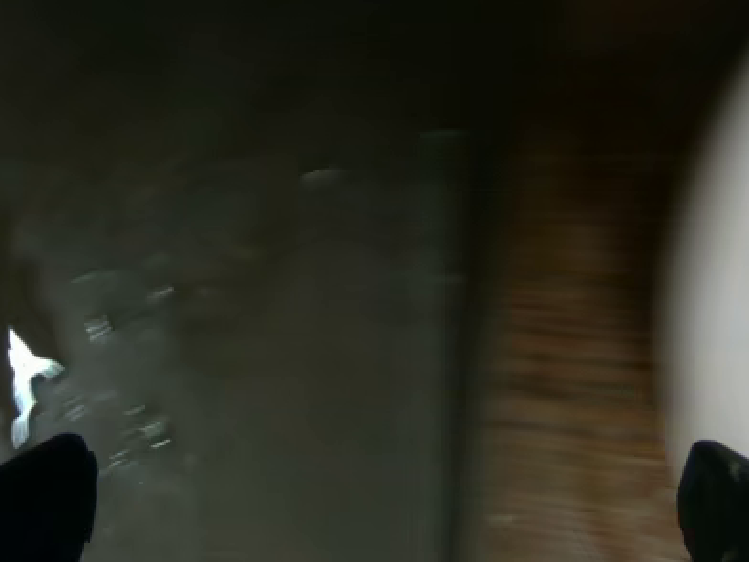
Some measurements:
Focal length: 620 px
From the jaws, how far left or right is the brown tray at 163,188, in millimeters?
Something like 60mm to the left.
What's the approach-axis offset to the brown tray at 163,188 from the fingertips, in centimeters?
The brown tray at 163,188 is 8.5cm ahead.
